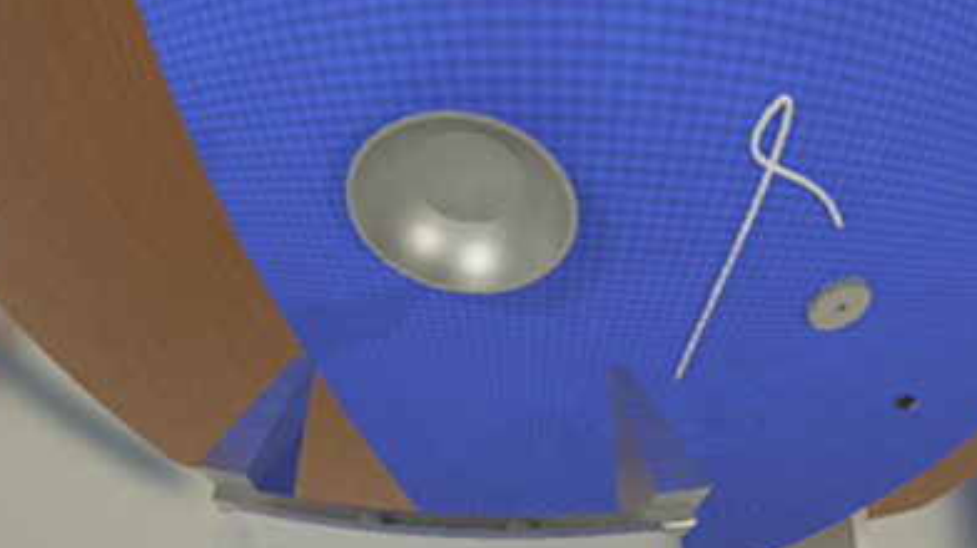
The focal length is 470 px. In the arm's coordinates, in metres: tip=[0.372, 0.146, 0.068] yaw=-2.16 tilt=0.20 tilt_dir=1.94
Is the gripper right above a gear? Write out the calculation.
Gear: pixel (843, 310)
Going straight down, the gripper lands at: (499, 161)
Offset right in the picture ≈ 0.251 m
Offset up in the picture ≈ -0.080 m
Picture right, in the arm's axes = (cos(yaw), sin(yaw)) = (cos(-2.16), sin(-2.16)) = (-0.556, -0.831)
Picture up, in the arm's axes = (-sin(yaw), cos(yaw)) = (0.831, -0.556)
Move = offset right × picture right + offset up × picture up = 0.251 × (-0.556, -0.831) + (-0.080) × (0.831, -0.556) = (-0.206, -0.164) m
Goal = tip + move = (0.372, 0.146) + (-0.206, -0.164) = (0.166, -0.018) m
Distance to move = √((-0.206)² + (-0.164)²) = 0.263 m
Lined up (within 0.02 m)? 0.263 ≥ 0.02, so no
